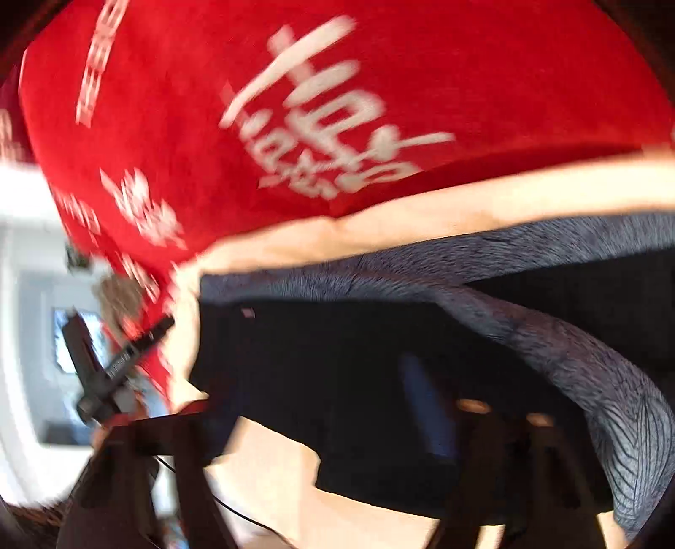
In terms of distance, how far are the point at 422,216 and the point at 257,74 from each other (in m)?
0.15

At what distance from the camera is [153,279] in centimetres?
82.5

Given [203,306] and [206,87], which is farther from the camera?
[203,306]

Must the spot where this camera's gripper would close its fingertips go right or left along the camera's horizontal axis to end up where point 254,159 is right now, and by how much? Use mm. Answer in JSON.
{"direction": "left", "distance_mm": 60}

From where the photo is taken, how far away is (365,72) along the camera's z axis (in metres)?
0.09

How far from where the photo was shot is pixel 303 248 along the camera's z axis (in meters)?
0.27

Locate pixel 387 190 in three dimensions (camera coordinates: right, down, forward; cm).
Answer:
(3.9, -6.7, 16.9)

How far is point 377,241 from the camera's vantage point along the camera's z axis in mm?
216

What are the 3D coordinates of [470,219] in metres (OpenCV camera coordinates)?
(0.097, -0.047, 0.158)

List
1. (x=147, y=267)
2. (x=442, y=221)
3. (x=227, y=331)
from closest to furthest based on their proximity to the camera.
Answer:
1. (x=442, y=221)
2. (x=227, y=331)
3. (x=147, y=267)

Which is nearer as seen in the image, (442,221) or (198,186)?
(442,221)

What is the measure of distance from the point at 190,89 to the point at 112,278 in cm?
134.9

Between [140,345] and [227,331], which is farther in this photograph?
[227,331]

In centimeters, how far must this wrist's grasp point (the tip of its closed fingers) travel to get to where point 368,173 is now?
11.7

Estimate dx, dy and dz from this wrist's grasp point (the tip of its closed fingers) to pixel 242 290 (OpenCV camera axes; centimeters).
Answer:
(-11.1, -3.3, 18.3)

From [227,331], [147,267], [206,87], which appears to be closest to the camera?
[206,87]

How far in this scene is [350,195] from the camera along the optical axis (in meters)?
0.19

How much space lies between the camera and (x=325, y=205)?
212mm

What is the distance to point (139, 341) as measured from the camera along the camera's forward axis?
0.772 ft

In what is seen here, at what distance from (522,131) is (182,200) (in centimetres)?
31.1

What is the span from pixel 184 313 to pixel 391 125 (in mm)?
518

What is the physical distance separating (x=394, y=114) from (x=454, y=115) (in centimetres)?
3.0

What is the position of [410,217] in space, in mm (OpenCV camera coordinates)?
(60, -53, 187)

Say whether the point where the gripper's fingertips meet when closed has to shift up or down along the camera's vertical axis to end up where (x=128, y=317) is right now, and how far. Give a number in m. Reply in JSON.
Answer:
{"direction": "down", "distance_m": 0.110}

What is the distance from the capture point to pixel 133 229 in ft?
1.24

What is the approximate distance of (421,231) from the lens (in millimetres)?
187

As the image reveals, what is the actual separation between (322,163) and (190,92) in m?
0.11
